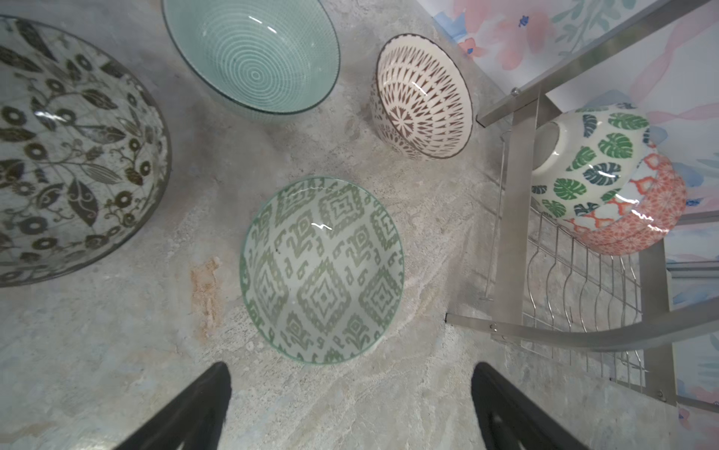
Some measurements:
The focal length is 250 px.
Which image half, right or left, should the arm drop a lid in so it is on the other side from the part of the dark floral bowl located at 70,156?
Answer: right
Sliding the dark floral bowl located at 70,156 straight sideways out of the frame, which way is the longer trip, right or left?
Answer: right
